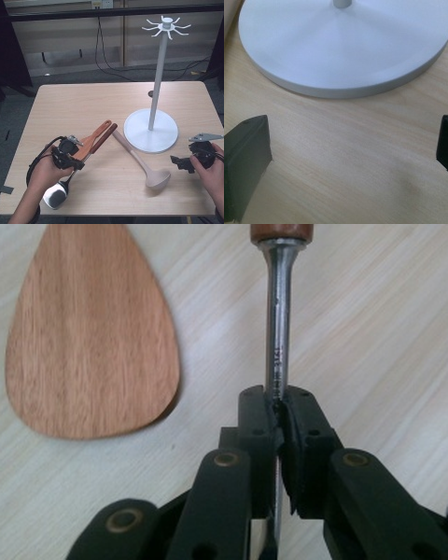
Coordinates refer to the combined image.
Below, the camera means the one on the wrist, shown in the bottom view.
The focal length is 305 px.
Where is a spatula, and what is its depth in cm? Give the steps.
Position in the image: (91, 338)
Edge pixels: (9, 331), (175, 331)
Span in the image = 175 - 9 = 166 px
Physical span: about 7.5 cm
Depth = focal length * physical span / span in the image = 305 * 7.5 / 166 = 13.8 cm
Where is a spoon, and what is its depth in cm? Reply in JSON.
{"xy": [277, 329], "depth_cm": 9.0}
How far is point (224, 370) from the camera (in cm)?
15.0
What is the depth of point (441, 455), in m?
0.154
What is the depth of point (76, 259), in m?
0.145
